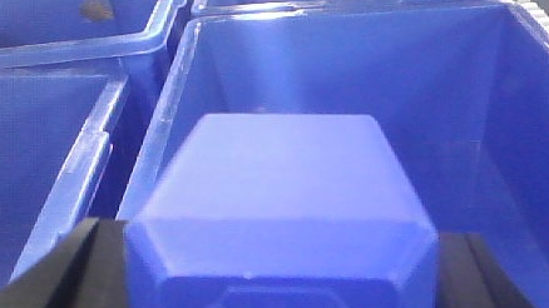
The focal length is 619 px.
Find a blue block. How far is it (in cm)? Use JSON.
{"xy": [279, 278], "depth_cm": 7.2}
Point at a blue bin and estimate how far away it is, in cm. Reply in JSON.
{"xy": [530, 165], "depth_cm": 58.3}
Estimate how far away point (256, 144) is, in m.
0.115
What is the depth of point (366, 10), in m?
0.655
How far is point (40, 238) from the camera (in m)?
0.377
